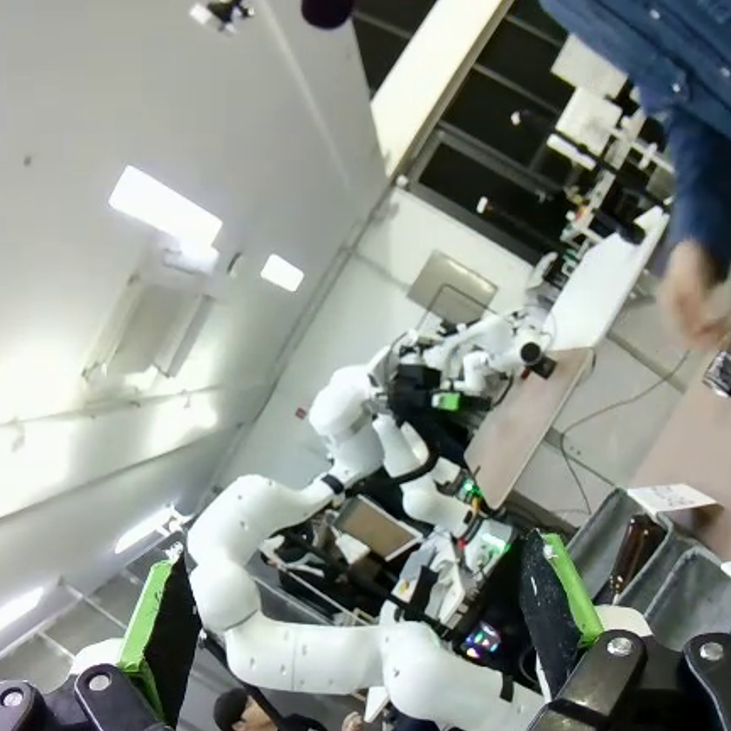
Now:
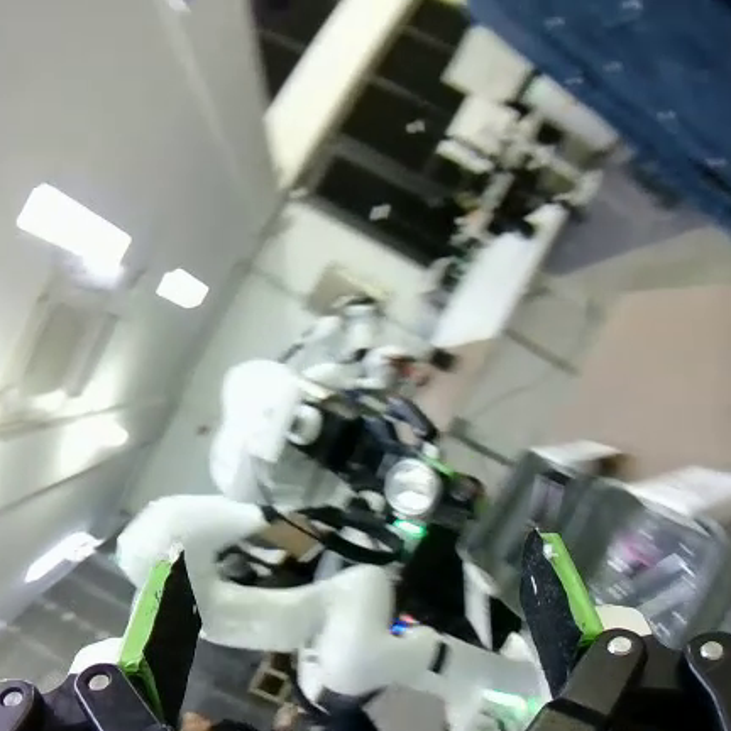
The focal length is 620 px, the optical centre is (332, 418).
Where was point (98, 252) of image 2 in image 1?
[190, 235]
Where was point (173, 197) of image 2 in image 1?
[273, 180]
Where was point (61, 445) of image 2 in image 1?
[153, 423]
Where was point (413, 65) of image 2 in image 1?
[517, 54]
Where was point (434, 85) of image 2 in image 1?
[539, 76]
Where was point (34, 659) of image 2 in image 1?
[112, 630]
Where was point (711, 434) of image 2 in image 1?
out of view
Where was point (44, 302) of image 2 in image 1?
[136, 282]
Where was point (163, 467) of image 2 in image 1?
[257, 448]
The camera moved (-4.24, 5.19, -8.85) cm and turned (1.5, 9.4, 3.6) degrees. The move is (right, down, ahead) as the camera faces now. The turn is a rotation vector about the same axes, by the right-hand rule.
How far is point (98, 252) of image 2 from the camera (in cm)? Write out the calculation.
In image 1: (190, 235)
Lens distortion: too large to triangulate
Estimated depth ≈ 298.2 cm
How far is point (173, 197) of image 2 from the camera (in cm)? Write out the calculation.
In image 1: (273, 180)
Lens distortion: too large to triangulate
Estimated depth ≈ 351.0 cm
